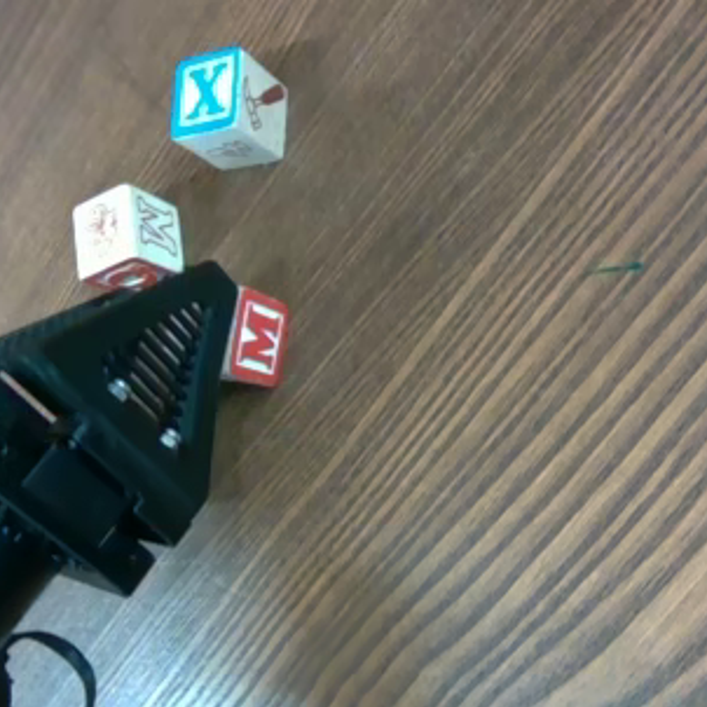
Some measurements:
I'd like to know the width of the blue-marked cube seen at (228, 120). 0.041 m
